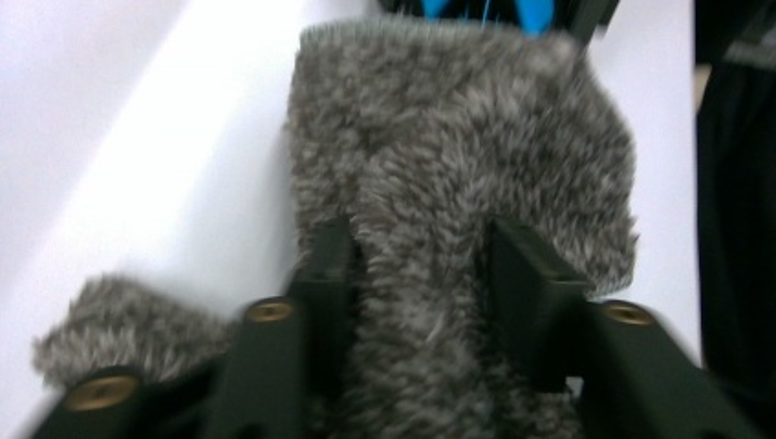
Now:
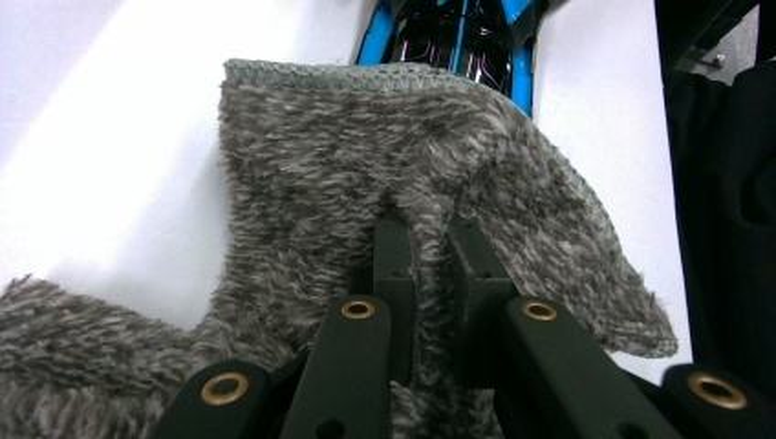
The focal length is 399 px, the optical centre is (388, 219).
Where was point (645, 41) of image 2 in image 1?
[679, 40]
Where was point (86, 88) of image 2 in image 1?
[147, 109]
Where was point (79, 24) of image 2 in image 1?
[140, 50]
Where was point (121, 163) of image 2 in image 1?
[177, 176]
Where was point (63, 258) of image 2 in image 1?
[133, 260]
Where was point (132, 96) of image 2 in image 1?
[185, 114]
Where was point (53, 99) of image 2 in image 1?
[121, 120]
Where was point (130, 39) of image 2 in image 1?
[182, 61]
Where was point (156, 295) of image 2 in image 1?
[209, 293]
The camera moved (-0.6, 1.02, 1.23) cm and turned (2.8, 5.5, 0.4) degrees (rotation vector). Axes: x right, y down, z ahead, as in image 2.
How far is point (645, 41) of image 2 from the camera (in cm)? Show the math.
Match in image 1: (679, 40)
Lens distortion: small
Corrected for the turn = (679, 40) rotated by (-2.8, -5.5, -0.4) degrees = (618, 71)
Parallax in y = 71 - 41 = 30 px
Pixels from centre = 71 - 219 = -148 px
Depth = (focal length · move down - pixels from centre · move ahead) / parallax = (399 · 1.02 - (-148) · 1.23) / 30 = (406.98 - (-182.04)) / 30 = 589.02 / 30 = 19.6 cm
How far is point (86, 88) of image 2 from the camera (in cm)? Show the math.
Match in image 1: (147, 109)
Lens distortion: small
Corrected for the turn = (147, 109) rotated by (-2.8, -5.5, -0.4) degrees = (94, 125)
Parallax in y = 125 - 88 = 37 px
Pixels from centre = 125 - 219 = -94 px
Depth = (focal length · move down - pixels from centre · move ahead) / parallax = (399 · 1.02 - (-94) · 1.23) / 37 = (406.98 - (-115.62)) / 37 = 522.6 / 37 = 14.1 cm
